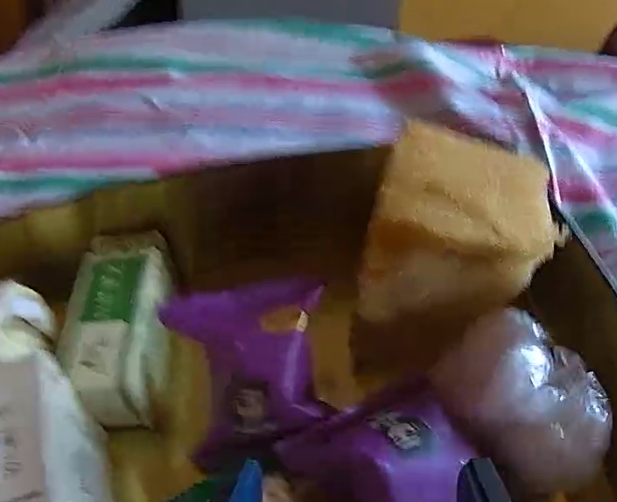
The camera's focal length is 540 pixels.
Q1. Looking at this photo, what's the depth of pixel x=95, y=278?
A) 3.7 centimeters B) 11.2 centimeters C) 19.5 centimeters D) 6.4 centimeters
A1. C)

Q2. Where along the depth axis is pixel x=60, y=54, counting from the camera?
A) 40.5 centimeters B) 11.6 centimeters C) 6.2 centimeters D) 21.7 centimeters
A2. A)

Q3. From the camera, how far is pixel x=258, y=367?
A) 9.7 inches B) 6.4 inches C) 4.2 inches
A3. B)

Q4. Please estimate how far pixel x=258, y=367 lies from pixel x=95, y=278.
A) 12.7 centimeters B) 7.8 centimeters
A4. B)

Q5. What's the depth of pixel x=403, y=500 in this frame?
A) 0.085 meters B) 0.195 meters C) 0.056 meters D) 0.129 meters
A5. D)

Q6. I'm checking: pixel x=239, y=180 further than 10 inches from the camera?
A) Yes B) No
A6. B)

